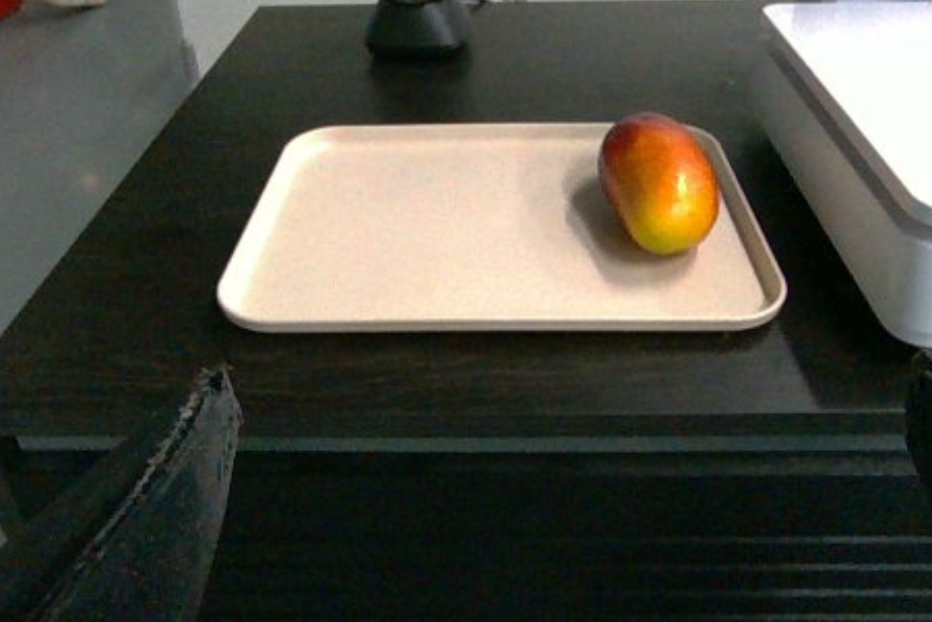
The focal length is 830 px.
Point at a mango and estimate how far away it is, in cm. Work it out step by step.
Location: (658, 184)
Edge pixels: (611, 207), (709, 158)
Apparent span = √((709 - 611)² + (207 - 158)²) = 110 px
Physical span ≈ 6.2 cm
Distance from the camera = focal length × physical span / apparent span = 830 × 6.2 / 110 = 46.8 cm
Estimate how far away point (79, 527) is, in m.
0.073
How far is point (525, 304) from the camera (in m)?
0.445
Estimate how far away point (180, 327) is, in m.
0.441
